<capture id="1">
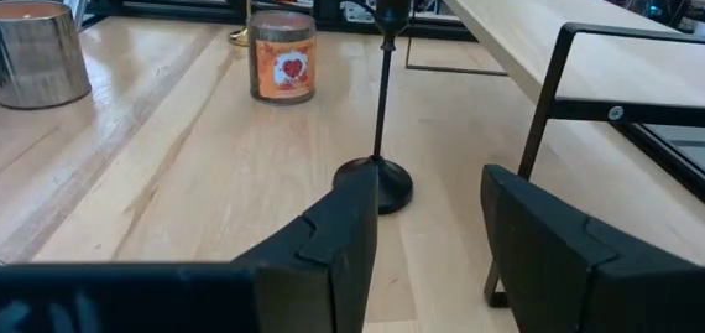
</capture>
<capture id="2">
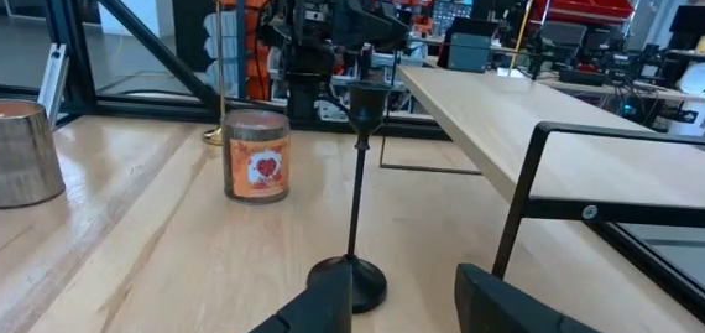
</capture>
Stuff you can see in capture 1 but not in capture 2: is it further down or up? down
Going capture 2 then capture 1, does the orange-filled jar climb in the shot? yes
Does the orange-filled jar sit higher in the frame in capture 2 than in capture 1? no
